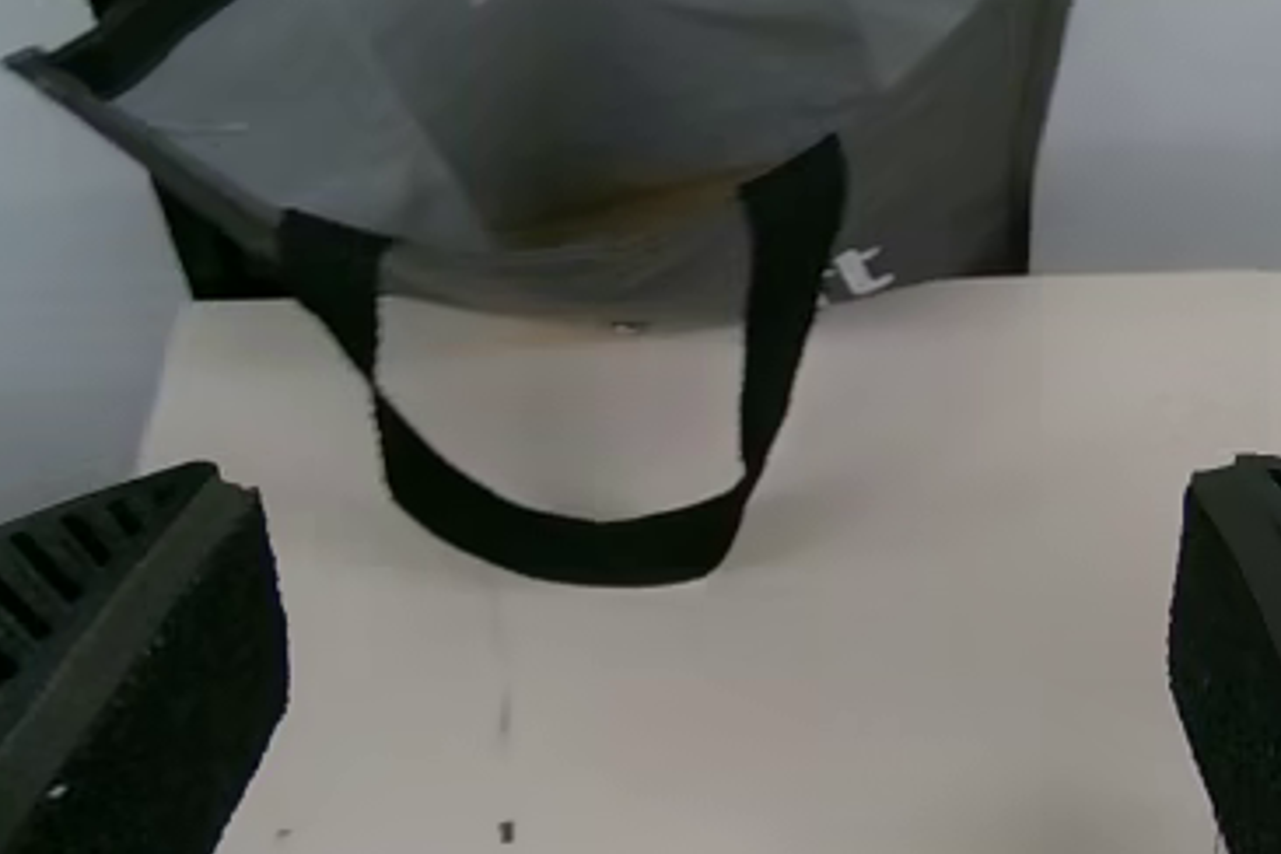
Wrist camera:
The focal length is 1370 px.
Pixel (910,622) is 0.0 cm above the table.
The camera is 38.5 cm above the table.
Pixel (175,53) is 16.9 cm above the table.
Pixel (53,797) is 30.5 cm above the table.
